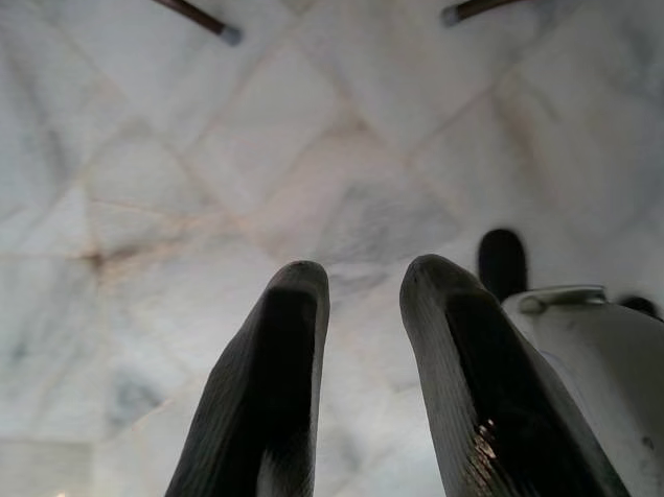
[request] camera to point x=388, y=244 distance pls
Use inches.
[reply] Point x=388, y=244 sits about 26.1 inches away.
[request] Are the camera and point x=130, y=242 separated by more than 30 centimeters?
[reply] Yes
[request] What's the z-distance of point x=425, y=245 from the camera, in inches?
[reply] About 25.7 inches.
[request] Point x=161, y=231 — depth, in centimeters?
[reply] It's 71.6 centimeters away.
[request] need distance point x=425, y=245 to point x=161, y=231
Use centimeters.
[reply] Estimated: 43.7 centimeters.
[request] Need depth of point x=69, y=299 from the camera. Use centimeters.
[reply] Maybe 76.0 centimeters.
